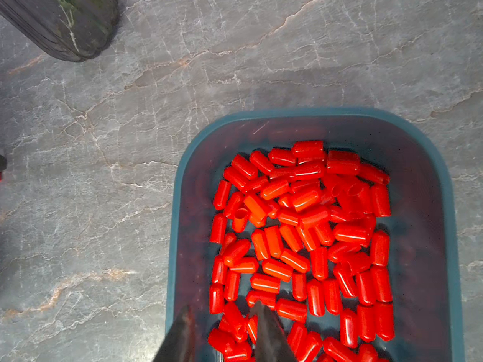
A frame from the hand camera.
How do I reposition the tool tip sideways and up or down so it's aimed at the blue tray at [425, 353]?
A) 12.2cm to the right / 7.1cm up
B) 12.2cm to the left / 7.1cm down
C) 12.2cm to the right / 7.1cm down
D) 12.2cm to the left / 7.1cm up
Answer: C
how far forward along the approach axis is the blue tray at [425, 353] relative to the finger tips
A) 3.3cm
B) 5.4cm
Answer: A
